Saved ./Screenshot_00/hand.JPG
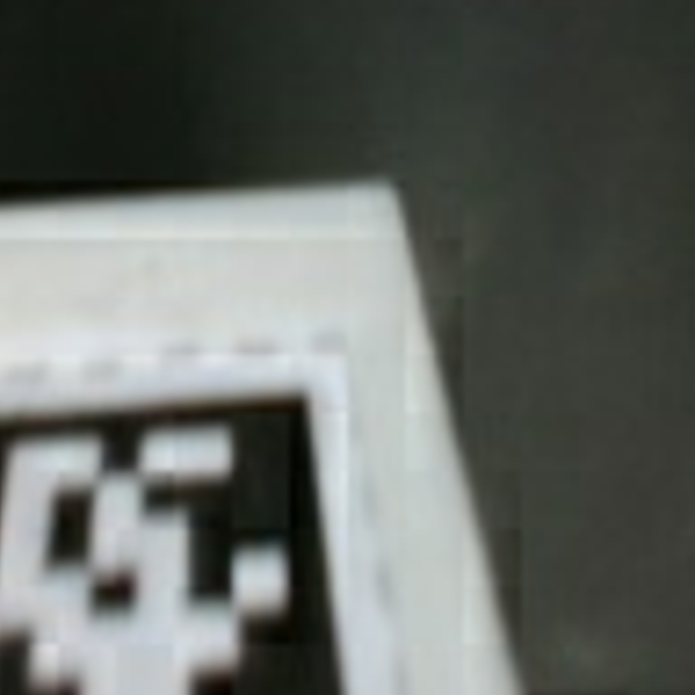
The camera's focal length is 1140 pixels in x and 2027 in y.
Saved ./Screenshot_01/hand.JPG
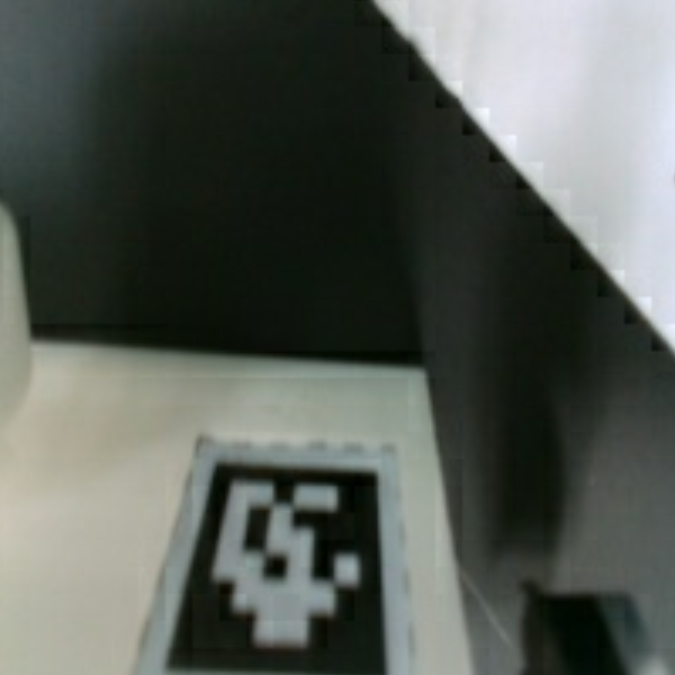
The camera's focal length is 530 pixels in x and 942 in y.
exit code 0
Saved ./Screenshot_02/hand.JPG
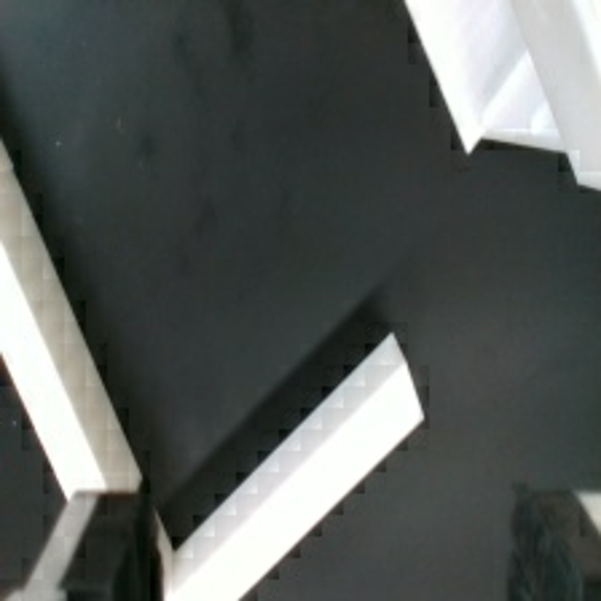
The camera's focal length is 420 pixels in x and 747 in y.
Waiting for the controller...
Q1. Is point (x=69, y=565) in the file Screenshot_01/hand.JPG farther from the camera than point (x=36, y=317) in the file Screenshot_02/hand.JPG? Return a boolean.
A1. false

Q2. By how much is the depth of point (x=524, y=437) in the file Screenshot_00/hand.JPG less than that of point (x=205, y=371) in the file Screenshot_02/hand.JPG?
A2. 9.5 centimeters

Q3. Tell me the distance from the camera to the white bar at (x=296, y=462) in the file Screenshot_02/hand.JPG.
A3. about 22.9 centimeters

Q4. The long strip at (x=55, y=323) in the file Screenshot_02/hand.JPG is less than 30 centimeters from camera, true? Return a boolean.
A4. true

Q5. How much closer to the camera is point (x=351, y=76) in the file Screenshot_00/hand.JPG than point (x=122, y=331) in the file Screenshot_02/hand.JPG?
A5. 10.7 centimeters

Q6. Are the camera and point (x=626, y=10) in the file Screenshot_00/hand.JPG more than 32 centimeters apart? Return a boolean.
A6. false

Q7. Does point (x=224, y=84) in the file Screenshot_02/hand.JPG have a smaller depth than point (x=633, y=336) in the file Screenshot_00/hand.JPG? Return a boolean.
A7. false

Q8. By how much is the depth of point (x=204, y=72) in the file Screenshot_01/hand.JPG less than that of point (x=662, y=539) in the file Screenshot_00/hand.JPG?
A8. 8.3 centimeters

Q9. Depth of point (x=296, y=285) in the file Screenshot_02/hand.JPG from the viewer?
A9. about 24.0 centimeters

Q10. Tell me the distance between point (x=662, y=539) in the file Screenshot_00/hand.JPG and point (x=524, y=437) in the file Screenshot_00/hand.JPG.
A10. about 2.1 centimeters

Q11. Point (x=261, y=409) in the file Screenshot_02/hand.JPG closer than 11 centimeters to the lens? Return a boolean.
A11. false

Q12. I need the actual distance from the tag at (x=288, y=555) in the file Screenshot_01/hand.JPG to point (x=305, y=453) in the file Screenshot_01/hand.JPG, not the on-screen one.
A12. about 1.2 centimeters

